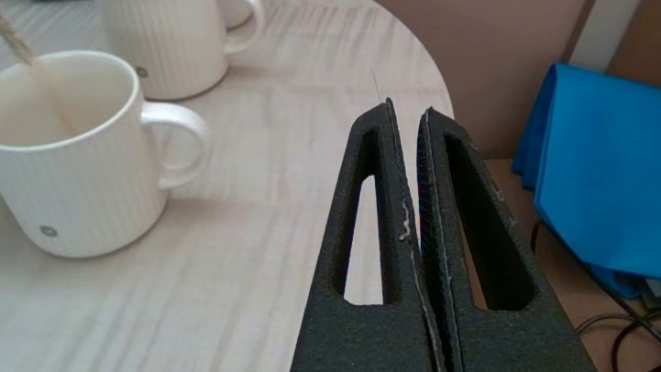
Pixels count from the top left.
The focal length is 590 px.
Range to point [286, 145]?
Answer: 448 millimeters
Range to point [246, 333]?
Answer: 340 millimeters
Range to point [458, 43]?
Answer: 799 millimeters
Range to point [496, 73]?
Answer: 837 millimeters
